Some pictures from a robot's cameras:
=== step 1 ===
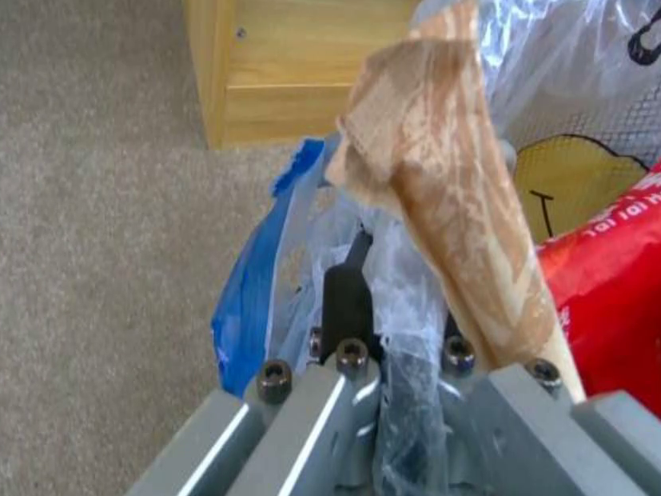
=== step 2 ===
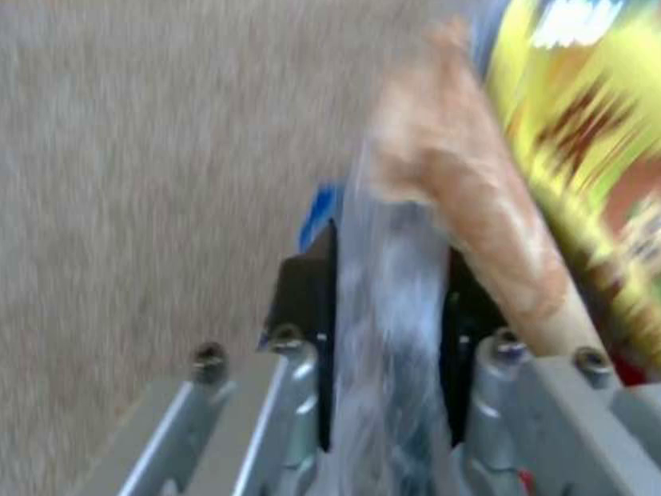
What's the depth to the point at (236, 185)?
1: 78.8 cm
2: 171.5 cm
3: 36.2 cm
3: 36.2 cm
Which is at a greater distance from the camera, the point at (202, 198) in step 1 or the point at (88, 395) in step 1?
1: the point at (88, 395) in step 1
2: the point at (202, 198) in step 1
2: the point at (202, 198) in step 1
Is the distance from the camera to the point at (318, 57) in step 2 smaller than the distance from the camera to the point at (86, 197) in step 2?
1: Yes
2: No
2: No
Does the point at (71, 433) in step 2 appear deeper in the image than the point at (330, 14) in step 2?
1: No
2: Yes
1: No
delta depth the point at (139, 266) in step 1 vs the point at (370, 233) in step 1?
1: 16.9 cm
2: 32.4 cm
2: 32.4 cm
